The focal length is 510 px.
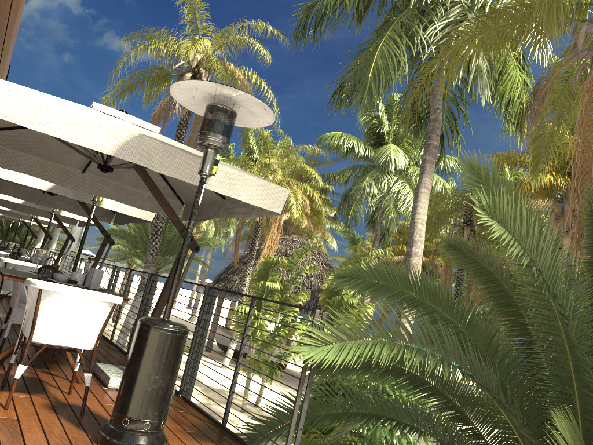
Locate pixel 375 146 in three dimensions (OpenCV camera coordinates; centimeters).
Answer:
(458, -384, 2975)

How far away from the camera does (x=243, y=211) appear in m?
4.76

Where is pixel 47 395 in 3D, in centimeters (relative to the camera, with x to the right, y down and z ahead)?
(-175, 128, 360)

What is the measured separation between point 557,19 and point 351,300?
5971 mm

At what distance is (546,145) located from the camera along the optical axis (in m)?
9.14

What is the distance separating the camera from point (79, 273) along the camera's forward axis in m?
4.30

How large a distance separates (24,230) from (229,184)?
31.0 meters

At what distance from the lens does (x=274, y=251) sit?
20953 mm

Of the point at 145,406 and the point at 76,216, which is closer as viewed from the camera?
the point at 145,406

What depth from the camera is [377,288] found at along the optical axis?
461 cm

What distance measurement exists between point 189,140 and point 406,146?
15332 millimetres

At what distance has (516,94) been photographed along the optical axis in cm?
1294

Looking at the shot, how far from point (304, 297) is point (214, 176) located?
1211 cm

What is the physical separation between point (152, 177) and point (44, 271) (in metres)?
1.86

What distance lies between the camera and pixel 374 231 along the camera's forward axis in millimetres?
31540

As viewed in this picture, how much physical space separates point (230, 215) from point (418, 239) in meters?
7.07

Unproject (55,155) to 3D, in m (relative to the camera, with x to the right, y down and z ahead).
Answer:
(-2.46, -0.58, 5.25)

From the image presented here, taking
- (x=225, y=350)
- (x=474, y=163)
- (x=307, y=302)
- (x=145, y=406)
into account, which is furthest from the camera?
(x=225, y=350)

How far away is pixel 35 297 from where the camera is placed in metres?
3.26

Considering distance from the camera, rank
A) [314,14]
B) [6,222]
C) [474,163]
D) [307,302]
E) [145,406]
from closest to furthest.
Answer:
1. [145,406]
2. [474,163]
3. [314,14]
4. [307,302]
5. [6,222]

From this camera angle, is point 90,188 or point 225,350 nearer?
point 90,188

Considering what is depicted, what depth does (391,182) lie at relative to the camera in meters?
29.8
